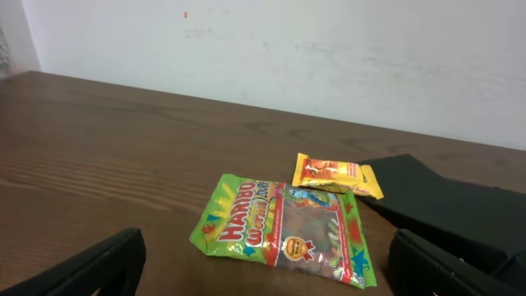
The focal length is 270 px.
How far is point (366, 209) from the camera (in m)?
0.368
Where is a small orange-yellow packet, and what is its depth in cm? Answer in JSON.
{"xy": [337, 177], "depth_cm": 37.7}
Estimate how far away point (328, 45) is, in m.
0.537
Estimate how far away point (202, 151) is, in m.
0.431
